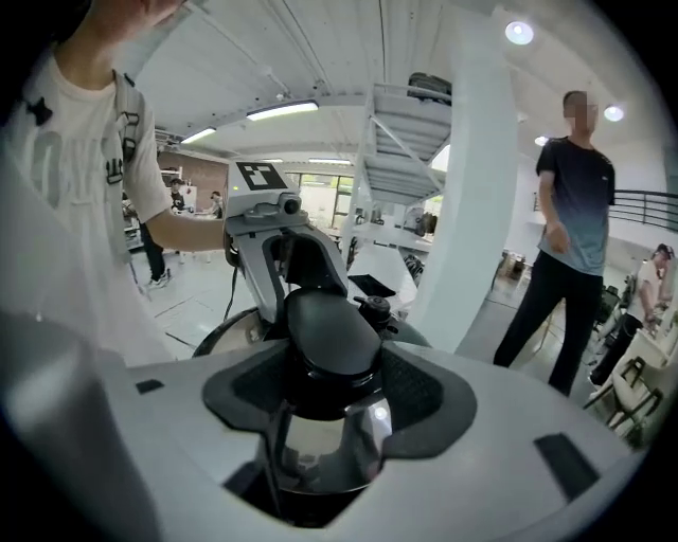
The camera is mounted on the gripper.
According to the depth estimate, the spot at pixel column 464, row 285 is 55.8 cm from the camera.
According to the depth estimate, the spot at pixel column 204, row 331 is 116.2 cm from the camera.
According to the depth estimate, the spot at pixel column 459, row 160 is 48.5 cm from the camera.
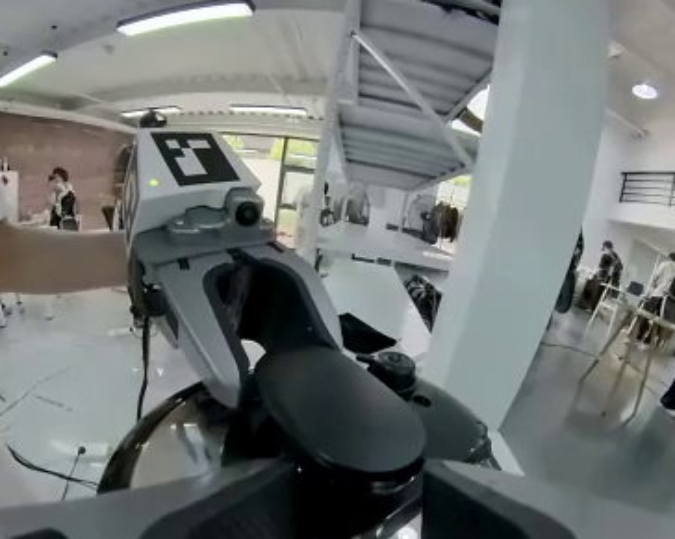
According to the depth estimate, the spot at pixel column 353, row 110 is 84.7 cm from the camera.
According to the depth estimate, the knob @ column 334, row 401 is 11.3 cm from the camera.
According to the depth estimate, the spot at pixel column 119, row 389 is 137.7 cm from the camera.
